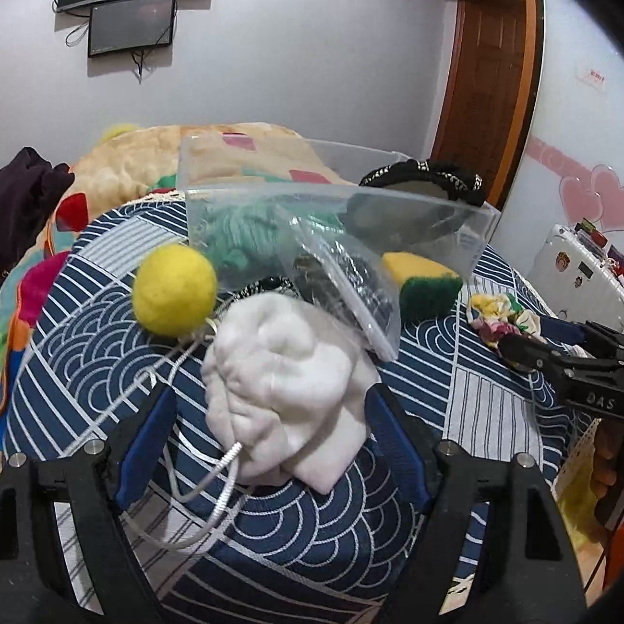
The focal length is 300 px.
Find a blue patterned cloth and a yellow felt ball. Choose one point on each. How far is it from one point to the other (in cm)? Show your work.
Blue patterned cloth: pixel (319, 543), depth ≈ 8.4 cm
Yellow felt ball: pixel (174, 289), depth ≈ 13.0 cm
Offset across the image ≈ 11.5 cm
Depth offset = 13.0 − 8.4 = 4.6 cm
Total distance = √(offset across the image² + depth offset²) = √(11.5² + 4.6²) = 12.4 cm
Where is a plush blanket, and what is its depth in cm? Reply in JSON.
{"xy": [137, 159], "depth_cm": 57.7}
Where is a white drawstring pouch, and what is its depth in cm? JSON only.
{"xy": [285, 379], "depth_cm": 9.8}
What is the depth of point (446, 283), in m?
0.173
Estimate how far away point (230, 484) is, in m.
0.088
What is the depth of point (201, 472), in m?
0.106
